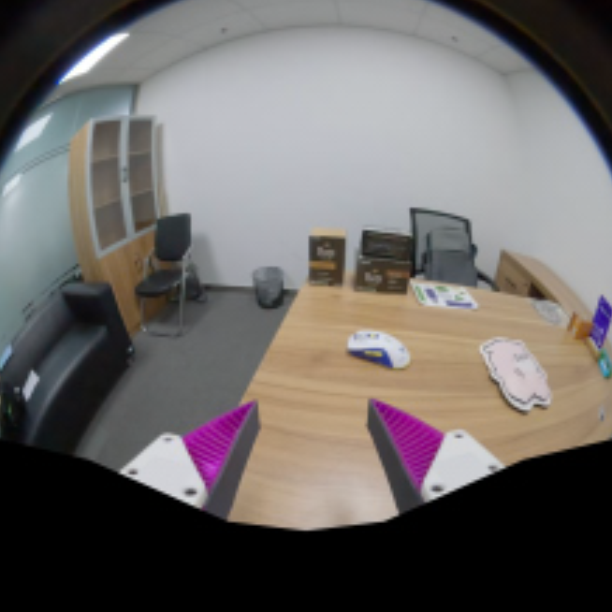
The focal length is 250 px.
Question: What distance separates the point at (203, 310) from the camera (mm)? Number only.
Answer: 2022

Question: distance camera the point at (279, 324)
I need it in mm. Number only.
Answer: 1837

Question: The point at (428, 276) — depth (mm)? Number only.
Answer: 1236

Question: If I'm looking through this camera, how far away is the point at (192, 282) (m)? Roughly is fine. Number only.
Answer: 2.09

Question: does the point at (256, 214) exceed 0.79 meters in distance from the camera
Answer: Yes.

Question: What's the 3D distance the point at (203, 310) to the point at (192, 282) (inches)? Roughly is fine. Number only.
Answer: 12

